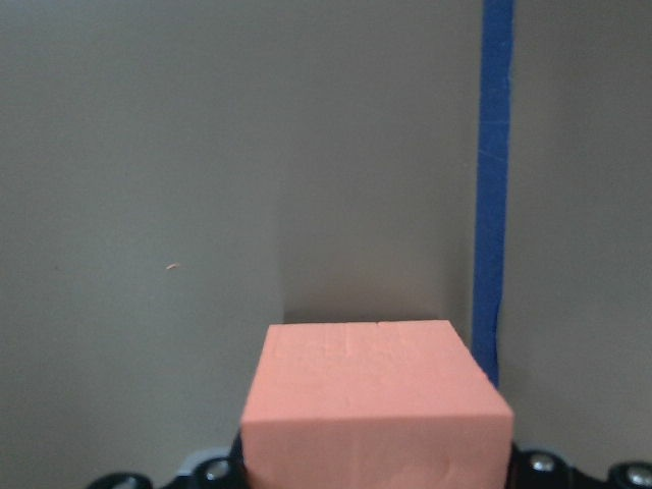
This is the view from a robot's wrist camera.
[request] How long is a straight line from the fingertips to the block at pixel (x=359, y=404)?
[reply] 5.5 centimeters from the fingertips.
